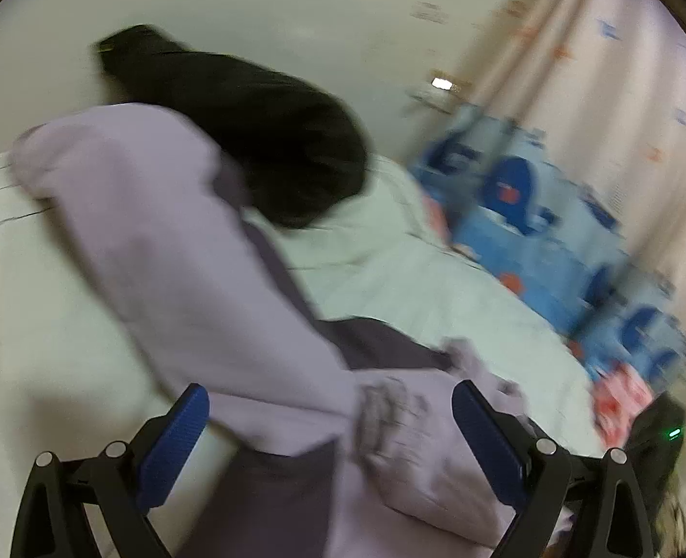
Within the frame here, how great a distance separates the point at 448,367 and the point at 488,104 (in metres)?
0.84

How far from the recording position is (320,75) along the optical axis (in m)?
0.97

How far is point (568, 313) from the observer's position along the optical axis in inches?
33.12

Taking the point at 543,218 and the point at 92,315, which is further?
the point at 543,218

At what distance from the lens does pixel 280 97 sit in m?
0.30

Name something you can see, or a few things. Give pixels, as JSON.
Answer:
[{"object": "bed", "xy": [15, 317]}]

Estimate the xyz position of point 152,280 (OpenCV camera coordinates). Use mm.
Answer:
(-119, -1, 159)

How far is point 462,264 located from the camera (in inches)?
32.17

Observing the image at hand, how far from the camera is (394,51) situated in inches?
34.84

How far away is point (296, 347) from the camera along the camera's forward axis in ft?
0.76

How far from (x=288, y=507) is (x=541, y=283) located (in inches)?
38.81

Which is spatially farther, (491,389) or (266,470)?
(491,389)

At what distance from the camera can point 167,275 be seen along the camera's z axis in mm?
159

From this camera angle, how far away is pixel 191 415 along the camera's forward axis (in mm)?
87

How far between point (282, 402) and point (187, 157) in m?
0.21

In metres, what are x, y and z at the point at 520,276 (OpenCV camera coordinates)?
(0.579, -0.017, 0.850)

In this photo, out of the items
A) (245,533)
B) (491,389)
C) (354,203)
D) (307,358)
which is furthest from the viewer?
(354,203)

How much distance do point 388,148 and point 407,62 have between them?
374 mm
